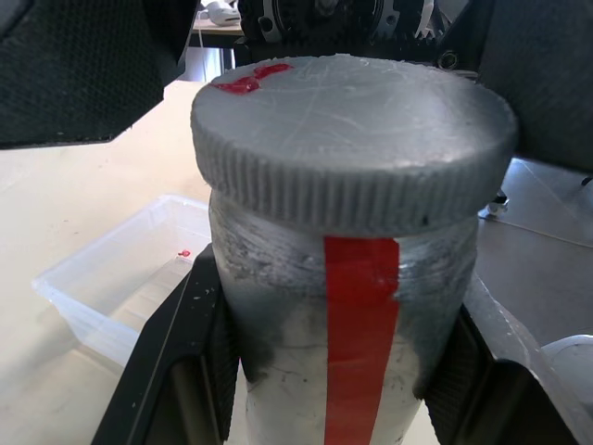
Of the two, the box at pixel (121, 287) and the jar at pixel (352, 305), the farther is the box.
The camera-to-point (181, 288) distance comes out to 7.0 centimeters.
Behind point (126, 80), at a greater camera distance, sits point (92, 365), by 13.7 centimeters.
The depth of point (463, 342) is 6.3 centimeters.
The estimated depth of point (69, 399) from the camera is 18.3 centimeters.
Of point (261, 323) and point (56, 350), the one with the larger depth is point (56, 350).
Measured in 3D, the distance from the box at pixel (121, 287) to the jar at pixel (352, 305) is 22.1 centimeters.
